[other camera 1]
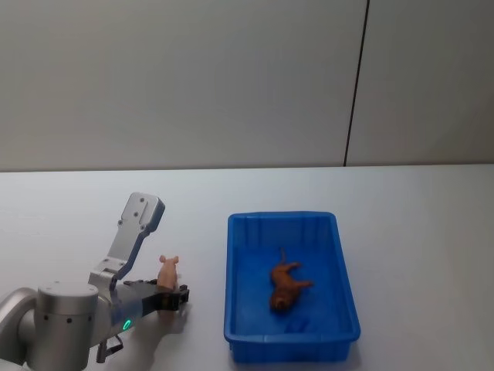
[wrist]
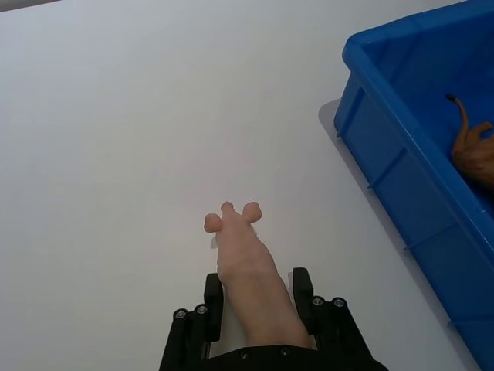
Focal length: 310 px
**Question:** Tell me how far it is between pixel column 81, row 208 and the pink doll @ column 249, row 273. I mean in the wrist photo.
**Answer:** approx. 123 millimetres

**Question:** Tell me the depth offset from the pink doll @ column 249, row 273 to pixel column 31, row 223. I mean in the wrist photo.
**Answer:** approx. 38 millimetres

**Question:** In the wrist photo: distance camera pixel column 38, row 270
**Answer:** approx. 182 millimetres

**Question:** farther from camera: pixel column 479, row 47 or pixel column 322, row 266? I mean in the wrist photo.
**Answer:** pixel column 479, row 47

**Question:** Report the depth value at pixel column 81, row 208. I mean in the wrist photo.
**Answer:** approx. 200 millimetres

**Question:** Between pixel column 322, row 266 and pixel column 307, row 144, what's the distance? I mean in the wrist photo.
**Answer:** approx. 89 millimetres

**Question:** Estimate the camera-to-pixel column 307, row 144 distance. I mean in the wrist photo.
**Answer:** approx. 227 millimetres

